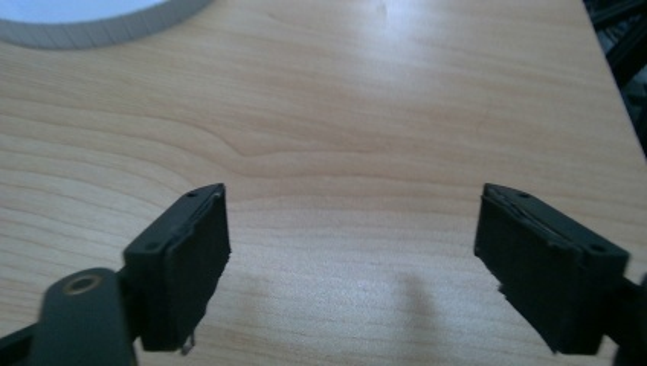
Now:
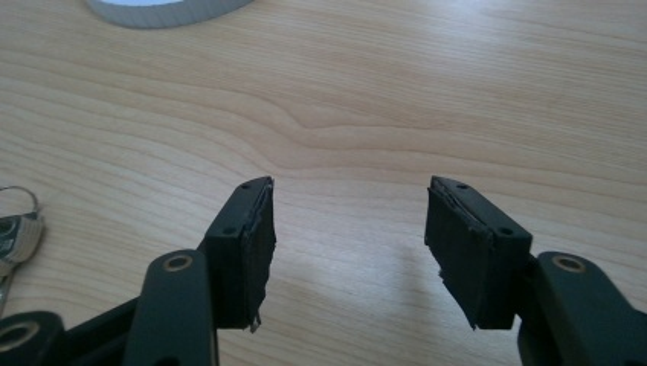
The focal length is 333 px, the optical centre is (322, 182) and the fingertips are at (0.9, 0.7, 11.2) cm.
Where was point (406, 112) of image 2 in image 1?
[347, 136]
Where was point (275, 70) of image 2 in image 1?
[207, 95]
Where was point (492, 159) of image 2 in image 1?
[432, 179]
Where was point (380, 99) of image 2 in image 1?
[320, 124]
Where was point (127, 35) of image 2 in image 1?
[28, 56]
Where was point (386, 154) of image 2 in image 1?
[330, 180]
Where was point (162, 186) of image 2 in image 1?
[75, 231]
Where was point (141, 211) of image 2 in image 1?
[46, 262]
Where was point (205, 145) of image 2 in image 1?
[128, 180]
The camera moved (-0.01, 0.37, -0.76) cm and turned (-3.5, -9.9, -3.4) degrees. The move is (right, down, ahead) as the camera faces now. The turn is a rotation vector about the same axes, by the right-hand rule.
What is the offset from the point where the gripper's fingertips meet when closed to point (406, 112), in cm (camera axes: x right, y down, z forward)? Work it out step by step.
In image 1: (347, 136)
Lens distortion: small
With the camera's turn undone = (347, 136) rotated by (3.5, 9.9, 3.4) degrees = (410, 117)
Parallax in y = 117 - 112 = 5 px, too small to triangulate
Estimated depth ~ 16.2 cm
Right of the camera = (x - centre x) * depth / focal length = (406 - 322) * 16.2 / 333 = 4.1 cm
Down from the camera = (y - centre y) * depth / focal length = (112 - 182) * 16.2 / 333 = -3.4 cm
From the fingertips = (right, down, depth) - fingertips = (4.1, -3.4, 16.2) - (0.9, 0.7, 11.2) = (3.2, -4.1, 5.0) cm
Would the fingertips close on that exact spot? no
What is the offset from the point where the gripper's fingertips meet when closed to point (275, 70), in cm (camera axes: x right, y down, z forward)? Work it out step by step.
In image 1: (207, 95)
Lens distortion: small
With the camera's turn undone = (207, 95) rotated by (3.5, 9.9, 3.4) degrees = (273, 72)
Parallax in x = 273 - 275 = -2 px, too small to triangulate
Estimated depth ~ 18.4 cm
Right of the camera = (x - centre x) * depth / focal length = (275 - 322) * 18.4 / 333 = -2.6 cm
Down from the camera = (y - centre y) * depth / focal length = (70 - 182) * 18.4 / 333 = -6.2 cm
From the fingertips = (right, down, depth) - fingertips = (-2.6, -6.2, 18.4) - (0.9, 0.7, 11.2) = (-3.5, -6.9, 7.2) cm
Would the fingertips close on that exact spot? no
